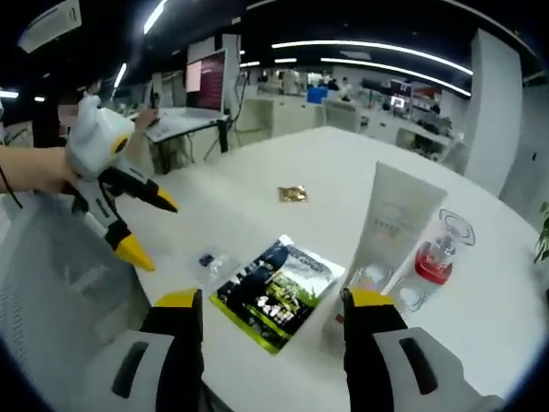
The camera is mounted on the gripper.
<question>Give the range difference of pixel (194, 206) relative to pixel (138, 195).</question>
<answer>0.18m.</answer>
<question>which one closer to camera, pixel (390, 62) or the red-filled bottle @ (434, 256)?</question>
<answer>The red-filled bottle @ (434, 256).</answer>
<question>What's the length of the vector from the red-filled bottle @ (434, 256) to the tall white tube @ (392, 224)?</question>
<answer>0.05m.</answer>
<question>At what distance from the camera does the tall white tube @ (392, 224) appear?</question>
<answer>0.13m.</answer>
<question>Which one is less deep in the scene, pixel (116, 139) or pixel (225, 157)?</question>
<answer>Pixel (116, 139).</answer>
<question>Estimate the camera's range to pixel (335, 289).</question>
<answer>0.24m.</answer>
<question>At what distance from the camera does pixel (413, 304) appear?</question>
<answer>0.11m.</answer>
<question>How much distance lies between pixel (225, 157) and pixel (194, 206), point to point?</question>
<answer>0.29m.</answer>
